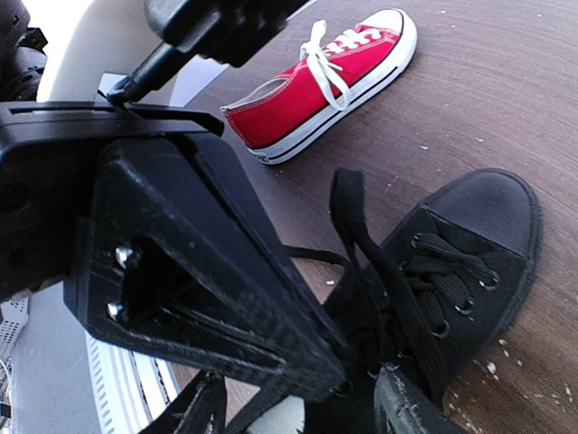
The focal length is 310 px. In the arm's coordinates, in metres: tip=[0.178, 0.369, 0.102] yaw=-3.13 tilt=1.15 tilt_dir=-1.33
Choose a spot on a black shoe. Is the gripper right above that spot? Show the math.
Black shoe: pixel (444, 285)
Where the gripper would land: (298, 379)
Gap right in the image: about 0.053 m
Gap up in the image: about 0.037 m
Image right, in the arm's axes = (cos(yaw), sin(yaw)) = (cos(-3.13), sin(-3.13)) = (-1.000, -0.012)
Image up, in the arm's axes = (-sin(yaw), cos(yaw)) = (0.012, -1.000)
Move = gap right * image right + gap up * image up = 0.053 * (-1.000, -0.012) + 0.037 * (0.012, -1.000) = (-0.053, -0.038) m
New position = tip + move = (0.178, 0.369) + (-0.053, -0.038) = (0.125, 0.331) m
Distance to move = sqrt((-0.053)^2 + (-0.038)^2) = 0.065 m
Lined up (within 0.02 m)? 0.065 >= 0.02, so no
